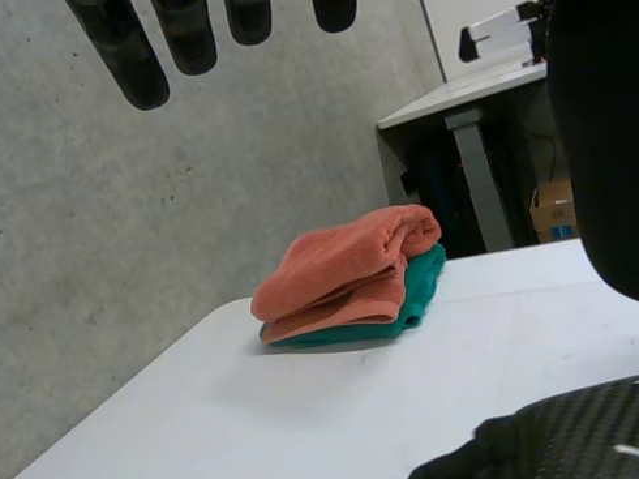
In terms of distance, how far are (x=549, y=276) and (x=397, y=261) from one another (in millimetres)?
179

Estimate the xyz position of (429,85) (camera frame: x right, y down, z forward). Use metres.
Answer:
(0.528, -0.737, 2.401)

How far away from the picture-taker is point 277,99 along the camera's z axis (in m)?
1.230

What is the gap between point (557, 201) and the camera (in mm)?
1665

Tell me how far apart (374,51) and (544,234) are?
890 millimetres

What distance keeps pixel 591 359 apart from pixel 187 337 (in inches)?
24.27

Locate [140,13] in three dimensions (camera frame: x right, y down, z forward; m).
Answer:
(-0.314, -0.396, 0.900)

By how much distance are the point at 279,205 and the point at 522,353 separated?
780 mm

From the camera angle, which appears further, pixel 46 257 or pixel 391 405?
pixel 46 257

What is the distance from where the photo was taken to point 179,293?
0.870m

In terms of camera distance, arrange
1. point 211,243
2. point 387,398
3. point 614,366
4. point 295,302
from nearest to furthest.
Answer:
point 614,366, point 387,398, point 295,302, point 211,243

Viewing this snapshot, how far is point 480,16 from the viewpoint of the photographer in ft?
7.308

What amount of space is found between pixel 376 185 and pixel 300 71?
464 millimetres

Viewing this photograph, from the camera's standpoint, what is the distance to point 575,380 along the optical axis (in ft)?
1.305

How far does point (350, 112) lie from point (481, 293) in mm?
1087

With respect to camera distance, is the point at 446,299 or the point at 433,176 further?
the point at 433,176

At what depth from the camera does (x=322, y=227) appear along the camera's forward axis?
4.311 ft

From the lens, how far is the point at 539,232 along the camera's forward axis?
1732 millimetres

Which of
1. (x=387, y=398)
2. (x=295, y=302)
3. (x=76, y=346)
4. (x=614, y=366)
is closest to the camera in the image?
(x=614, y=366)

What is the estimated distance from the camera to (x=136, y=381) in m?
0.745

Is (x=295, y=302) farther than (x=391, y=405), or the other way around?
(x=295, y=302)

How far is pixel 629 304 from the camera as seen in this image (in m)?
0.462

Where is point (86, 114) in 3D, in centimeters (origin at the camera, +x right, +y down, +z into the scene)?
(-34.8, -18.8, 77.8)
